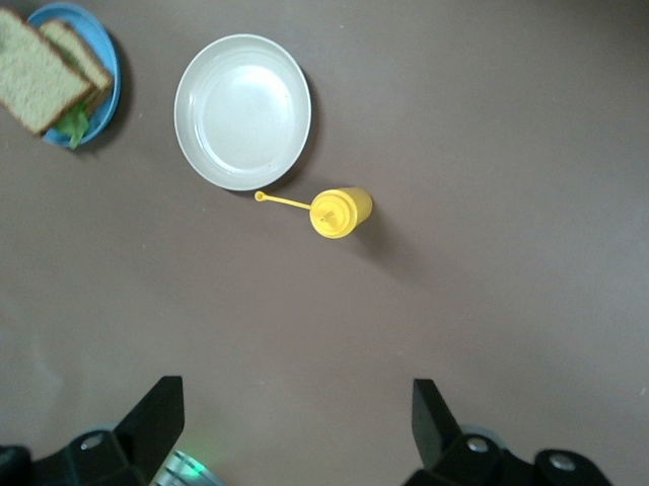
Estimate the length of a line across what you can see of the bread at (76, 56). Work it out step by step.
Real span ~ 13.4 cm
Edges: (56, 19), (102, 102)
Span in the image = sqrt((102 - 56)**2 + (102 - 19)**2) = 95 px
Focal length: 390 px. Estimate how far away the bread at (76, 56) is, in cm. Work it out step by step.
Depth = focal length * real span / span in the image = 390 * 13.4 / 95 = 55.0 cm
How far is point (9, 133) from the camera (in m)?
0.65
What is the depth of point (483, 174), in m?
0.47
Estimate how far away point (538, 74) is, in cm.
43.6
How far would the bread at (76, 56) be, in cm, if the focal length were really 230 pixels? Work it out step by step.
Depth = focal length * real span / span in the image = 230 * 13.4 / 95 = 32.4 cm
